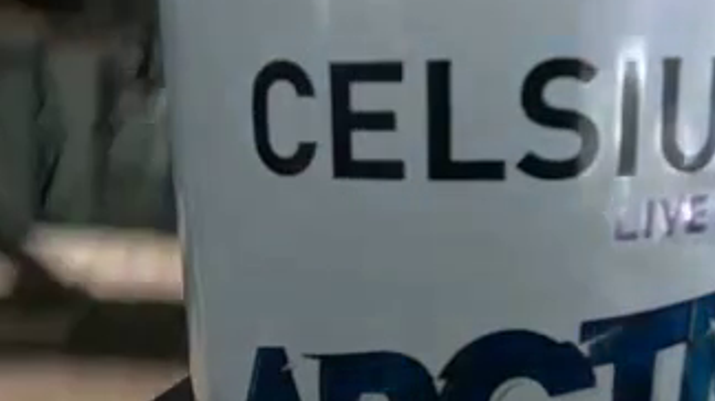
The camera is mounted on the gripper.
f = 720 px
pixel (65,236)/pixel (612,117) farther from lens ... pixel (65,236)
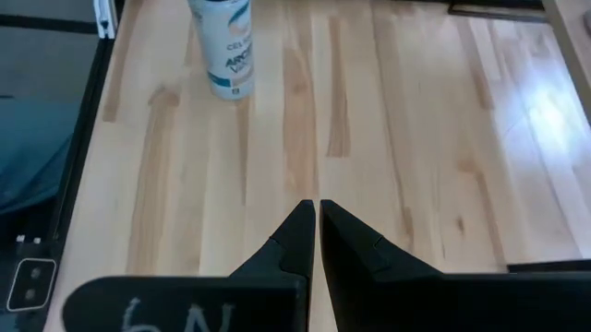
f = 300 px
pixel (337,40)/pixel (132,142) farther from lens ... pixel (337,40)
